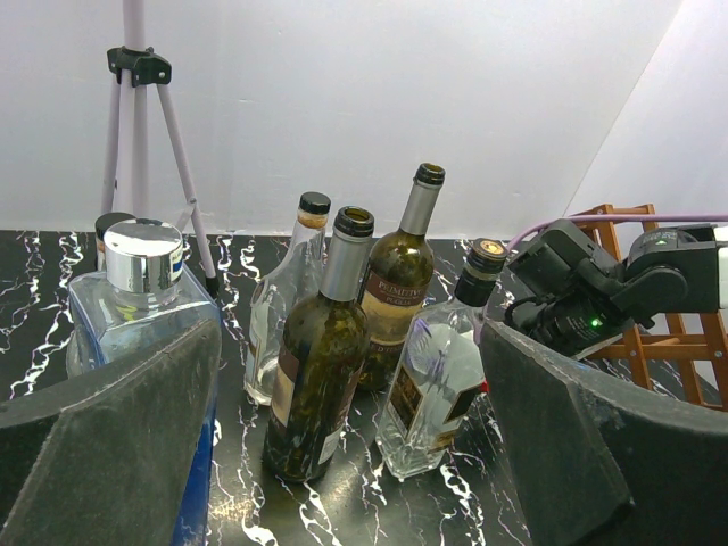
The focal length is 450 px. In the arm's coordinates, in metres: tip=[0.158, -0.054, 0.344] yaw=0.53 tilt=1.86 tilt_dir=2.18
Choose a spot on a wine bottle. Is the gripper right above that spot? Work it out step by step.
Wine bottle: at (423, 393)
Going straight down, the gripper lands: below the picture
Offset right in the picture ~ 0.115 m
Offset up in the picture ~ 0.175 m
Picture right, in the arm's axes = (cos(yaw), sin(yaw)) = (cos(0.53), sin(0.53)) = (0.863, 0.506)
Picture up, in the arm's axes = (-sin(yaw), cos(yaw)) = (-0.506, 0.863)
Move = offset right * picture right + offset up * picture up = 0.115 * (0.863, 0.506) + 0.175 * (-0.506, 0.863) = (0.011, 0.209) m
New position = tip + move = (0.158, -0.054) + (0.011, 0.209) = (0.169, 0.155) m
Length of the move = sqrt(0.011**2 + 0.209**2) = 0.209 m
Lined up (within 0.02 m)? 0.209 >= 0.02, so no
